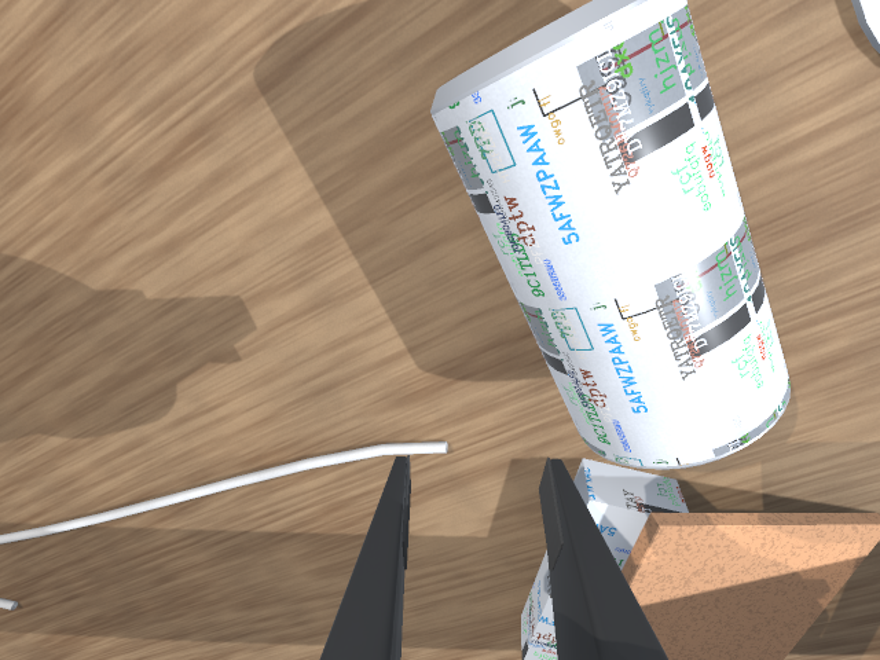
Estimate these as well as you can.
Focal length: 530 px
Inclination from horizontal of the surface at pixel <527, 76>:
11°
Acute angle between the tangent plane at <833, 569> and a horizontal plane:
17°
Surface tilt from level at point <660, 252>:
14°
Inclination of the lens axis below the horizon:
63°
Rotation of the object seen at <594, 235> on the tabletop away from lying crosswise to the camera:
63°
